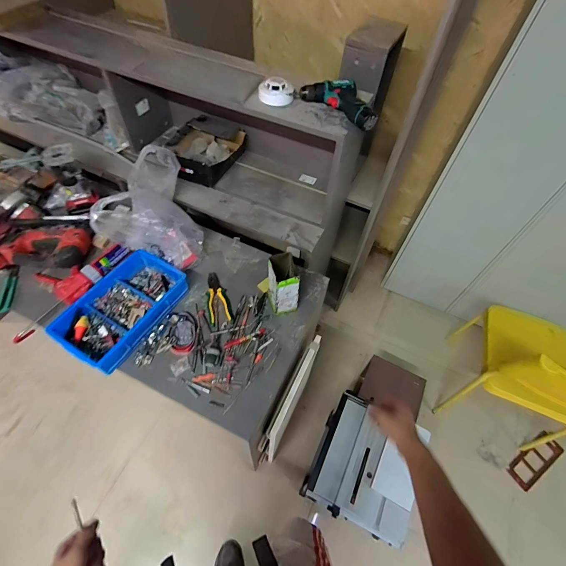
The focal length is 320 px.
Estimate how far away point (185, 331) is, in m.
0.95
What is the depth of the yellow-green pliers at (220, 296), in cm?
104.6
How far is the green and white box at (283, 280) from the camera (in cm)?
99.2
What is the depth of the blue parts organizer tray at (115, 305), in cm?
96.6
